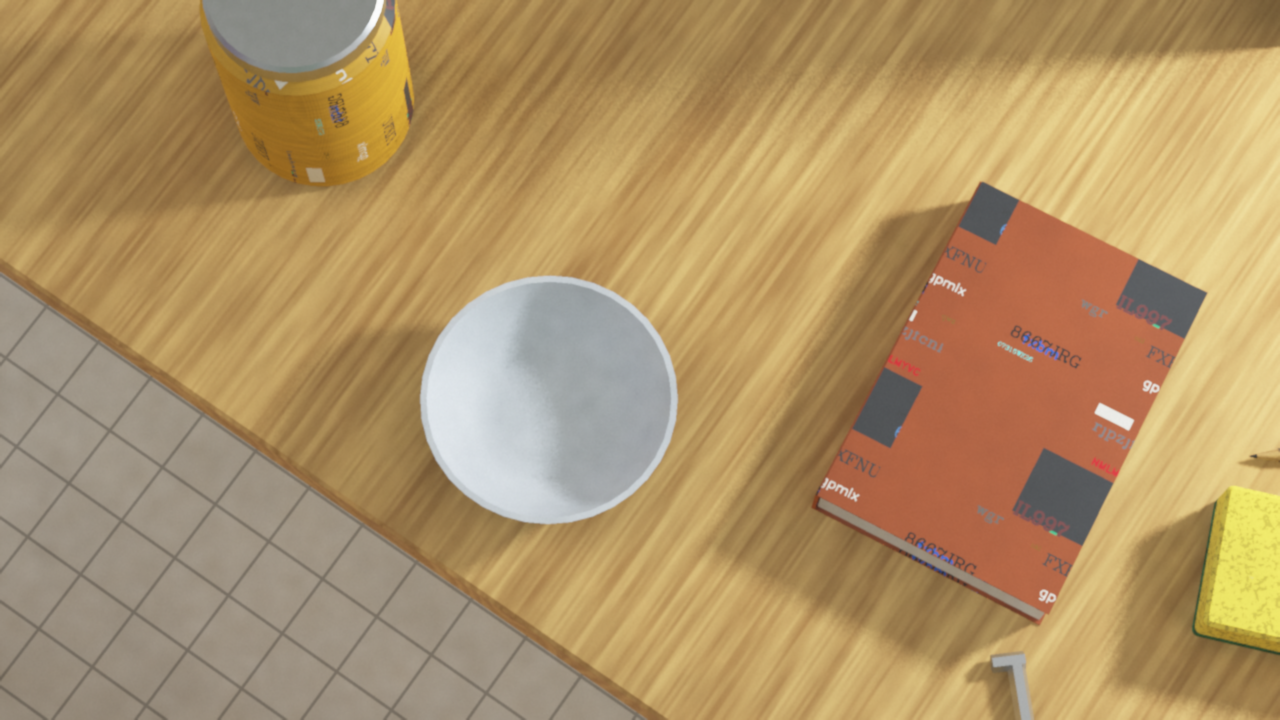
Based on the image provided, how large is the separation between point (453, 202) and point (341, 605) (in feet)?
2.121

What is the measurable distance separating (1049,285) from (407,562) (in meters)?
0.749

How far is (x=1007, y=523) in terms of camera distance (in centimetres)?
127.0

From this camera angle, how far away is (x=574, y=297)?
1303mm

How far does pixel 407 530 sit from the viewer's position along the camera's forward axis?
129.5 cm

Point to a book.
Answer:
(1009,402)

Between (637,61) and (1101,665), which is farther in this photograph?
(637,61)

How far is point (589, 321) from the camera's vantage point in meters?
1.309

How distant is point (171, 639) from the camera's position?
191.6 centimetres

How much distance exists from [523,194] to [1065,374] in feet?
0.920

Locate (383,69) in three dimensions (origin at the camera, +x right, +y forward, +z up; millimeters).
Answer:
(-118, 1247, 134)

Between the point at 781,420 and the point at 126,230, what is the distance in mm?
336

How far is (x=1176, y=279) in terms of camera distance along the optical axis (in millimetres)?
1304

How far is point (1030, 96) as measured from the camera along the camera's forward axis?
1.360m

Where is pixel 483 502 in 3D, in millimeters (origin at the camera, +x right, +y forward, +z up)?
(-73, 1266, -67)

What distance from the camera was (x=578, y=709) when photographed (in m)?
1.905
